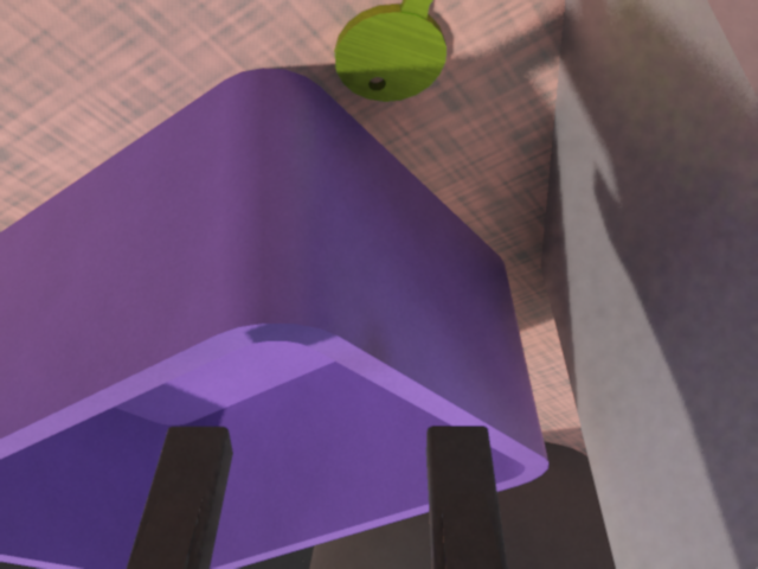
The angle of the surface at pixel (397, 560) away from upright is 13 deg.
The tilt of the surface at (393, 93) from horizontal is 0 deg.
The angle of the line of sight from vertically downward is 57 deg.
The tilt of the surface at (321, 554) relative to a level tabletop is 74 deg.
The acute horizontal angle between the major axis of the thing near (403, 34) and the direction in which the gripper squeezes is 74 deg.
